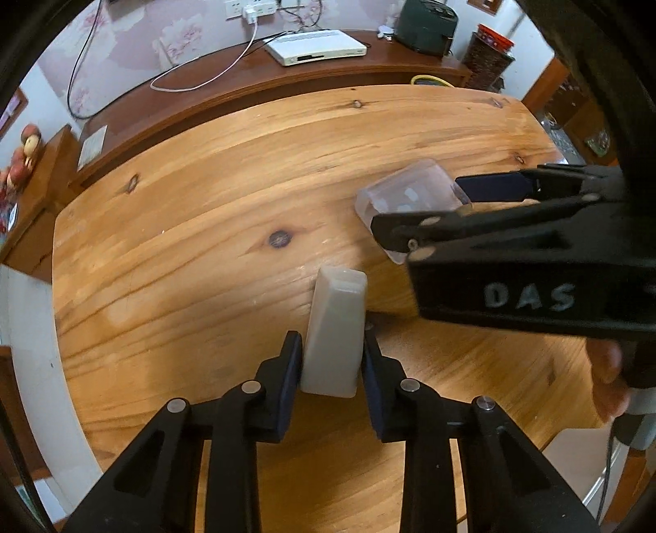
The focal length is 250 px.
the depth at pixel 354,225 (cm)? ~15.3 cm.
Depth check: is pixel 154,333 in front of pixel 429,147 from the camera's point of view? Answer yes or no. Yes.
Depth estimate for pixel 143,386, please. Use cm. ~11.3 cm.
